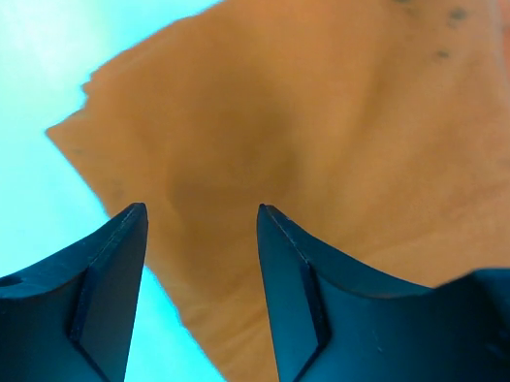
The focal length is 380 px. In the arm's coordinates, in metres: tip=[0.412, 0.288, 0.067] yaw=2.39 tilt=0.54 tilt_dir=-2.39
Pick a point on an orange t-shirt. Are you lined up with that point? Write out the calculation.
Orange t-shirt: pixel (337, 95)
Going straight down, the gripper lands at: (198, 173)
Gap right in the picture ≈ 0.066 m
Gap up in the picture ≈ 0.038 m
Picture right, in the arm's axes = (cos(yaw), sin(yaw)) = (cos(2.39), sin(2.39)) = (-0.731, 0.683)
Picture up, in the arm's axes = (-sin(yaw), cos(yaw)) = (-0.683, -0.731)
Move = gap right × picture right + gap up × picture up = 0.066 × (-0.731, 0.683) + 0.038 × (-0.683, -0.731) = (-0.074, 0.017) m
New position = tip + move = (0.412, 0.288) + (-0.074, 0.017) = (0.338, 0.305) m
Length of the move = √((-0.074)² + 0.017²) = 0.076 m
Lined up (within 0.02 m)? 0.076 ≥ 0.02, so no
